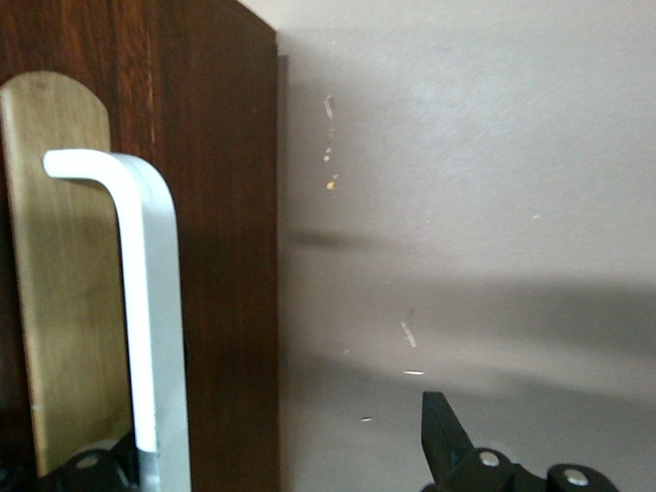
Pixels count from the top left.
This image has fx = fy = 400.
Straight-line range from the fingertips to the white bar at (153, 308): eight centimetres.
